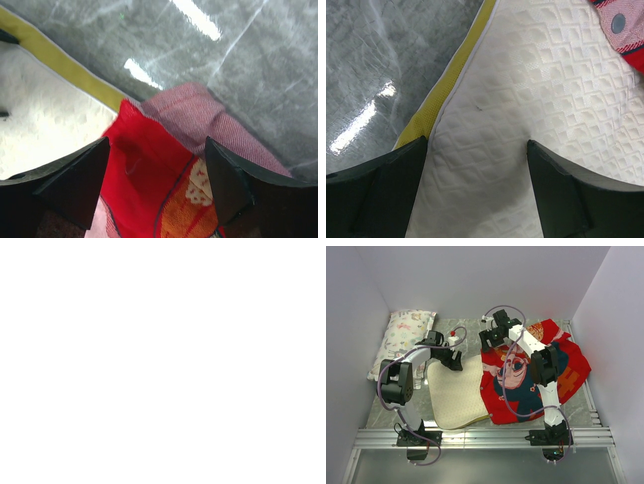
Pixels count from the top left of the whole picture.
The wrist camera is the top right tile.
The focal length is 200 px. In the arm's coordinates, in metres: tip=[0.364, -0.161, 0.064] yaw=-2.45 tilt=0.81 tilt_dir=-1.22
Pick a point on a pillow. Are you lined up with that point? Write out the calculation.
Pillow: pixel (534, 94)
Spot straight below the gripper: (476, 143)
Error right in the image ≈ 0.040 m
Error up in the image ≈ 0.037 m
Image right, in the arm's axes = (cos(yaw), sin(yaw)) = (cos(-2.45), sin(-2.45)) = (-0.770, -0.638)
Image up, in the arm's axes = (-sin(yaw), cos(yaw)) = (0.638, -0.770)
Move = error right · image right + error up · image up = 0.040 · (-0.770, -0.638) + 0.037 · (0.638, -0.770) = (-0.007, -0.054) m
Goal = tip + move = (0.364, -0.161) + (-0.007, -0.054) = (0.357, -0.215) m
Distance to move = √((-0.007)² + (-0.054)²) = 0.054 m
Lined up (within 0.02 m)? 0.054 ≥ 0.02, so no
